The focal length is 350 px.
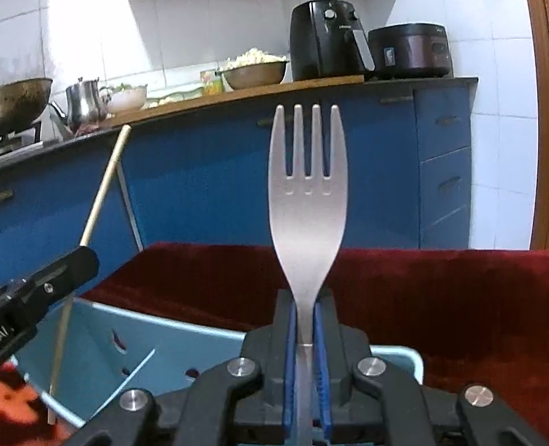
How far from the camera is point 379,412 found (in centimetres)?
6.8

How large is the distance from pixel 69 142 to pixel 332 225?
541mm

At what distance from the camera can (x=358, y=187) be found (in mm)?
908

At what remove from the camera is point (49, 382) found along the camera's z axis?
153 mm

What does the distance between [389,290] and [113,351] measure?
0.249m

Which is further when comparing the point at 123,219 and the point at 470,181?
the point at 470,181

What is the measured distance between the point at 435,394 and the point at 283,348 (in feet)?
0.136

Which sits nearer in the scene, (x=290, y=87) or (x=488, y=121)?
(x=290, y=87)

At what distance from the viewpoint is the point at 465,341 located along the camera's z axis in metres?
0.230

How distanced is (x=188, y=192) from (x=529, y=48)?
3.915ft

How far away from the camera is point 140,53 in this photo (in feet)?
3.183

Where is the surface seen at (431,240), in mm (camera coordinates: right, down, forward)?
(567, 69, 1178)

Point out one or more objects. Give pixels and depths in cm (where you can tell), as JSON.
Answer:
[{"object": "chopstick", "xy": [100, 191]}, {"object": "silver fork", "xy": [306, 191]}, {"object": "air fryer", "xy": [329, 40], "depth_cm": 95.9}, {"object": "red cloth", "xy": [499, 299], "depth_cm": 26.2}]

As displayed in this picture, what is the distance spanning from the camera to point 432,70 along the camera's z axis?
1.062m

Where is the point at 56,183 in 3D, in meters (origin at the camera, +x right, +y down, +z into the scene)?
(-0.384, -0.065, 0.524)

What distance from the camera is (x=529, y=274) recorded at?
278 mm

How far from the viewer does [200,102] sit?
0.611 m

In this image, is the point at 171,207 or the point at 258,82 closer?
the point at 171,207
